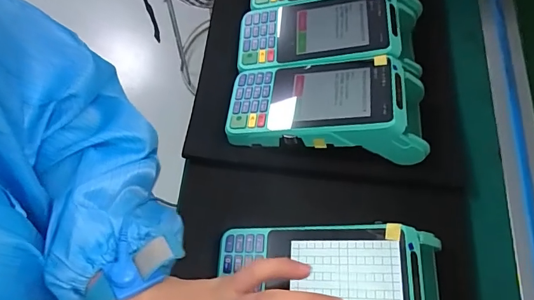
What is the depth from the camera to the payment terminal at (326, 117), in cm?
35.9
